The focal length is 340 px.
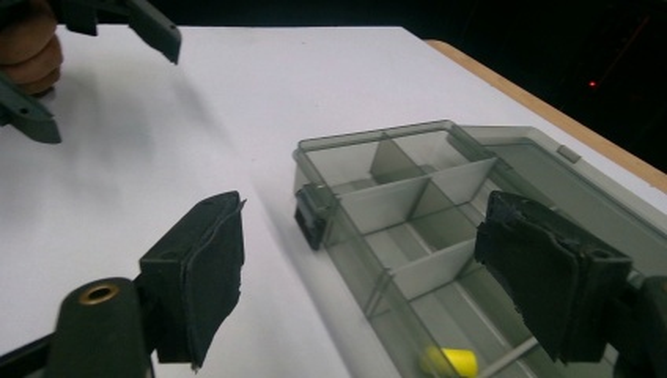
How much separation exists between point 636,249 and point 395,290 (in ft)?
0.753

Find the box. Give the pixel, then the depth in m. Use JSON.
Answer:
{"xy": [394, 205], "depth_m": 0.207}

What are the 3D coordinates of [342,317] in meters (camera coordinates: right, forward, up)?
(0.005, 0.174, -0.065)

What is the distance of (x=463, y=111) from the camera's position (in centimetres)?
37.4

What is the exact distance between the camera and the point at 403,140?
245 mm

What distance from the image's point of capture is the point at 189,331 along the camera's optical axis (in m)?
0.066

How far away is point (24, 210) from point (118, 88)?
0.453 feet

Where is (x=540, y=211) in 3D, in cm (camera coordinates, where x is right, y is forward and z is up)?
(5.0, 8.2, -0.5)

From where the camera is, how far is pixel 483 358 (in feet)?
0.557

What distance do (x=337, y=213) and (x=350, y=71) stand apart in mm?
268

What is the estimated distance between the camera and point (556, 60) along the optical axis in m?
1.246

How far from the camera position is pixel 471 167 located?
22.2 cm

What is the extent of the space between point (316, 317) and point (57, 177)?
18.1 cm

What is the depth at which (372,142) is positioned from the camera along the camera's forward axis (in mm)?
234

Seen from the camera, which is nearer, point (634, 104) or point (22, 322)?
point (22, 322)

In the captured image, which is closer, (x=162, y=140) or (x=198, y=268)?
(x=198, y=268)

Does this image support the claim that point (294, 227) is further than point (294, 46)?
No

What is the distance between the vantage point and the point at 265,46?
402mm
